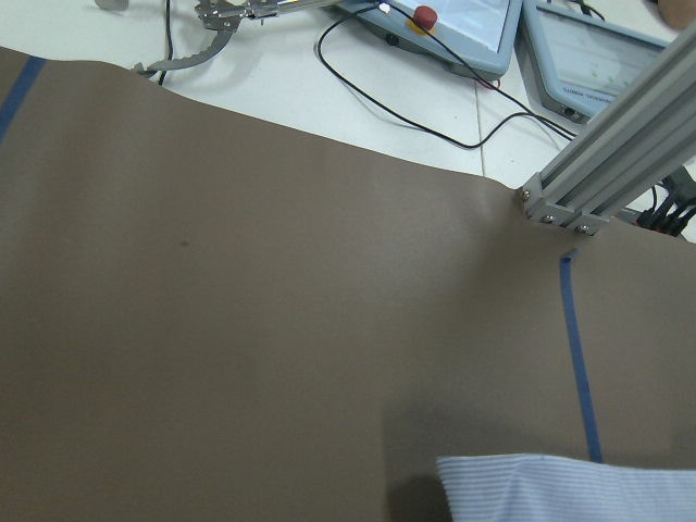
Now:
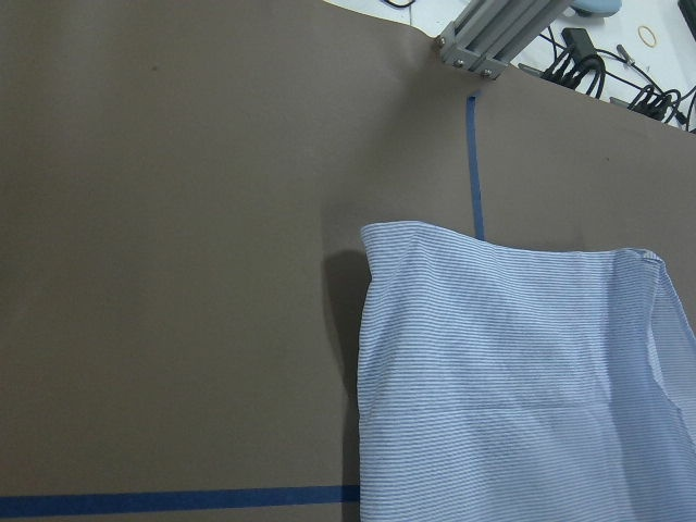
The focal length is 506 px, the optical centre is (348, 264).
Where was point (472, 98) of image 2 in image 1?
[567, 259]
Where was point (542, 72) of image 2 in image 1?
[635, 213]
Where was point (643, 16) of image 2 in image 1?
out of view
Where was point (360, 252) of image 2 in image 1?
[435, 480]
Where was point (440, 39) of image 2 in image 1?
[524, 192]
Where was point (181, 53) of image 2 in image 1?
[220, 224]
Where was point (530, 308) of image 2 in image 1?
out of view
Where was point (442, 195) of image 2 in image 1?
[539, 388]
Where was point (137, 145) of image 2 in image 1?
[155, 341]
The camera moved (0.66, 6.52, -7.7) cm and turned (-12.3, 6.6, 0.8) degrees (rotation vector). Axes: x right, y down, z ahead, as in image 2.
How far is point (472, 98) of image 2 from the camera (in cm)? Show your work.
Same point in image 1: (567, 259)
Lens distortion: small
Without the rotation = (567, 259) rotated by (12.3, -6.6, -0.8) degrees = (504, 148)
Shift in y = 148 - 98 = 50 px
Pixels from centre = 148 - 264 = -116 px
Depth = (focal length * move down - pixels from centre * move ahead) / shift = (506 * 6.52 - (-116) * (-7.7)) / 50 = (3299.12 - 893.2) / 50 = 2405.92 / 50 = 48.1 cm
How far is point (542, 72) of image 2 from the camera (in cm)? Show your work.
Same point in image 1: (635, 213)
Lens distortion: small
Without the rotation = (635, 213) rotated by (12.3, -6.6, -0.8) degrees = (572, 102)
Shift in x = 572 - 542 = 30 px
Pixels from centre = 572 - 348 = 224 px
Depth = (focal length * move right - pixels from centre * move ahead) / shift = (506 * 0.66 - 224 * (-7.7)) / 30 = (333.96 - (-1724.8)) / 30 = 2058.76 / 30 = 68.6 cm
